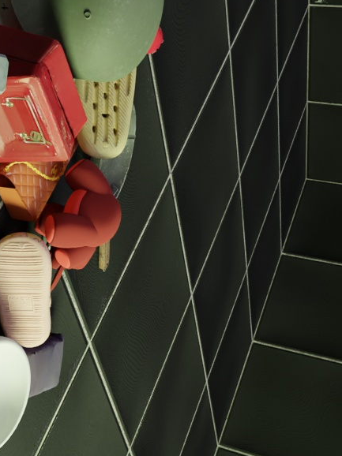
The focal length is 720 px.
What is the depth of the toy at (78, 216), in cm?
115.8
